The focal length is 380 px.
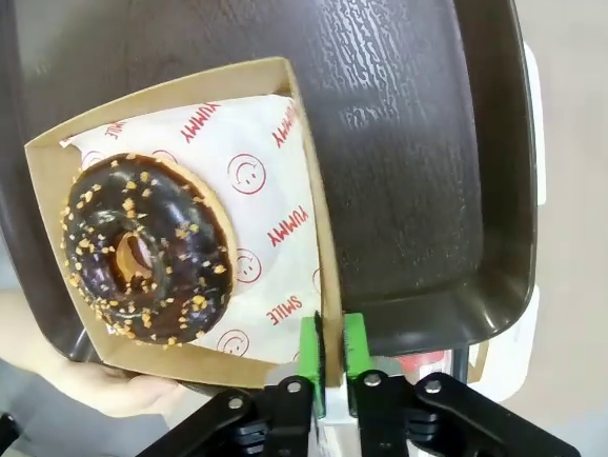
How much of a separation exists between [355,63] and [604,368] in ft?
1.93

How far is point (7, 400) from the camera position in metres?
2.25

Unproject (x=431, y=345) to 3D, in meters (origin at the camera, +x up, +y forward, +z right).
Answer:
(-0.063, 0.191, 0.069)

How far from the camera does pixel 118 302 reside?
0.547ft

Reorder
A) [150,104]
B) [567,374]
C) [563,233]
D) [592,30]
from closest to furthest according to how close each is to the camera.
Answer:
[150,104], [592,30], [563,233], [567,374]

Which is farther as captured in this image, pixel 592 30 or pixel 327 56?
pixel 592 30

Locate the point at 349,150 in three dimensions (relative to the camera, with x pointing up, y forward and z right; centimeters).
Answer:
(3.9, 18.6, 2.3)

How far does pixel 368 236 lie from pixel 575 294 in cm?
38.3

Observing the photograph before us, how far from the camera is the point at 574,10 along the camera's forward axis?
0.29 meters

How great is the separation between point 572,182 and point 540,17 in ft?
0.61

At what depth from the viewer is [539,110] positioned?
33.4 cm

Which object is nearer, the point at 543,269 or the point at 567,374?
the point at 543,269

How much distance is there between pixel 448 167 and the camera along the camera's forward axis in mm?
180

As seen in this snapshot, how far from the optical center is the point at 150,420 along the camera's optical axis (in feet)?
6.30

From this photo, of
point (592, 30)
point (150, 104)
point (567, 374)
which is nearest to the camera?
point (150, 104)

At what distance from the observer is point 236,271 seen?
16.2cm

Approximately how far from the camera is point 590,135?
1.089ft

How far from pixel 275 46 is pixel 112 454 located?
2.97m

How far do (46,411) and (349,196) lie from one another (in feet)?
10.08

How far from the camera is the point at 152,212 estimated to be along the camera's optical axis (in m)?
0.14

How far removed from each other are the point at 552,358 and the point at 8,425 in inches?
154.57

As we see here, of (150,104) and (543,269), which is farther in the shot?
(543,269)

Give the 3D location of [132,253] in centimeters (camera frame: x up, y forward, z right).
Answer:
(-1.2, 16.6, -8.0)
